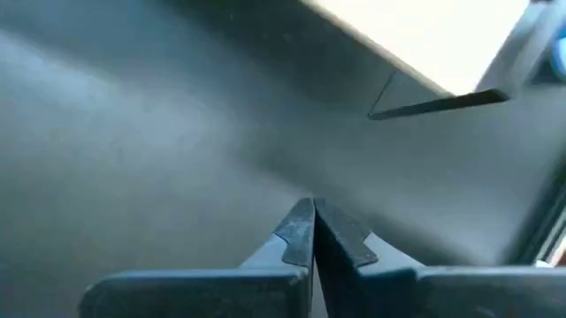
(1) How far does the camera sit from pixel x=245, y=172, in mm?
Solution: 308mm
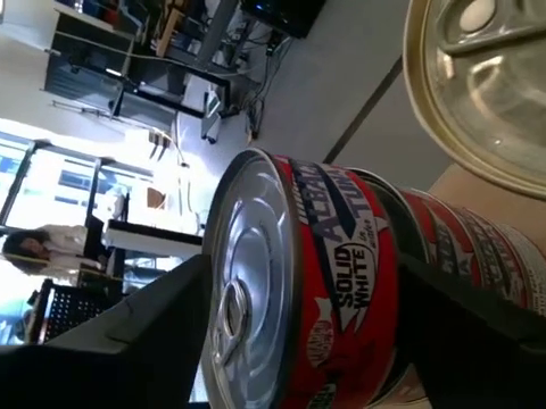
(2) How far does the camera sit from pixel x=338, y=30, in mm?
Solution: 2222mm
